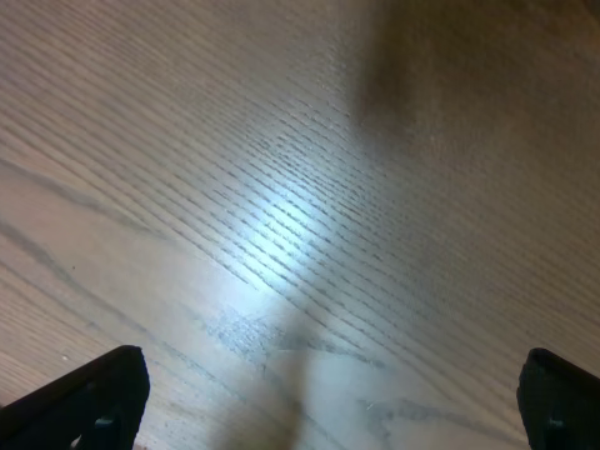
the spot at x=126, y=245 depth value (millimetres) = 236
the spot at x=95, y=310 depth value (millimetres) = 257
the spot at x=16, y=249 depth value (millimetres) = 253
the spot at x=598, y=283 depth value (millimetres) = 189
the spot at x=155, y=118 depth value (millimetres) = 207
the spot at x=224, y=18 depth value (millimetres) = 185
